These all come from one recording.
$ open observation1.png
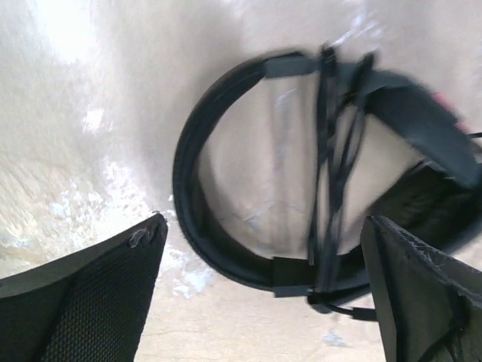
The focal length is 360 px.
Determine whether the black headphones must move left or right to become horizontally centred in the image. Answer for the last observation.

left

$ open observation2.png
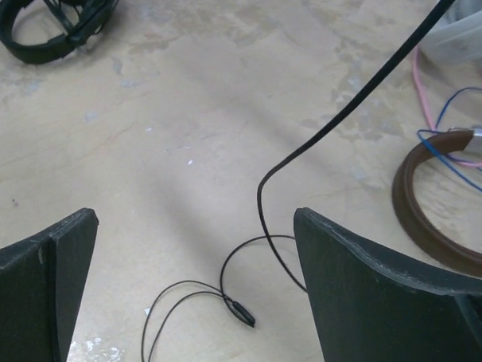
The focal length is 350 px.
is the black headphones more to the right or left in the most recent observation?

left

